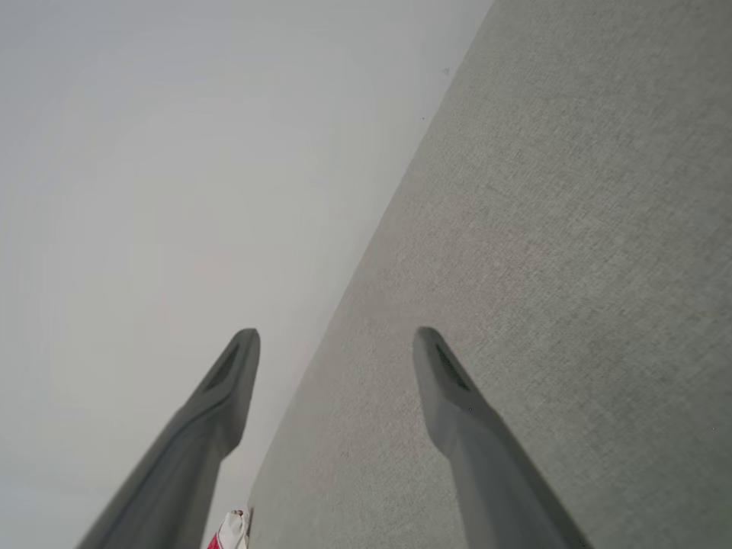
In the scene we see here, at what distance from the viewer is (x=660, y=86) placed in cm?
16.6

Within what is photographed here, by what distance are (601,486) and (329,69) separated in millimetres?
523

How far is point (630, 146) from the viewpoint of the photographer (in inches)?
6.76

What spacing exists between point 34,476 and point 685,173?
1196 millimetres

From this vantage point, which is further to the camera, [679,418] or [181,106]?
[181,106]

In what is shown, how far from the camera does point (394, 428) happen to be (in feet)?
0.886

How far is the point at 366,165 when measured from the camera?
575 mm

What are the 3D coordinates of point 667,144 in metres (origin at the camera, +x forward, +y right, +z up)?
(0.158, 0.120, 0.052)

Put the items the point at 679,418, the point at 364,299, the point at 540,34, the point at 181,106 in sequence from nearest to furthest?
the point at 679,418 → the point at 540,34 → the point at 364,299 → the point at 181,106

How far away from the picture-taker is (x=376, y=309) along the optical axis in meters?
0.350

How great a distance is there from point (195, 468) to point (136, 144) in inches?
22.66

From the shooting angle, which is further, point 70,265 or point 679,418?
point 70,265

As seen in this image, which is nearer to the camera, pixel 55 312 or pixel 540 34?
pixel 540 34

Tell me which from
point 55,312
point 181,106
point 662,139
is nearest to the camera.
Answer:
point 662,139

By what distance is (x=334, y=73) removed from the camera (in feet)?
1.665

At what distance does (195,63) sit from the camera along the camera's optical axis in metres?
0.473

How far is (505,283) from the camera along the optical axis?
215mm

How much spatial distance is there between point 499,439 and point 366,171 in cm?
53.7

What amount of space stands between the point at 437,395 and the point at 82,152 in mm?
621

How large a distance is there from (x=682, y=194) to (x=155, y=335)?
0.733 metres

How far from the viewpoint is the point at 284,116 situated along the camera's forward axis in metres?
0.523

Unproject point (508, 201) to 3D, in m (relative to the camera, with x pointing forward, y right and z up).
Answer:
(0.231, 0.083, 0.043)

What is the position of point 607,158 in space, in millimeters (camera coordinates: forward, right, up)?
(181, 110, 53)
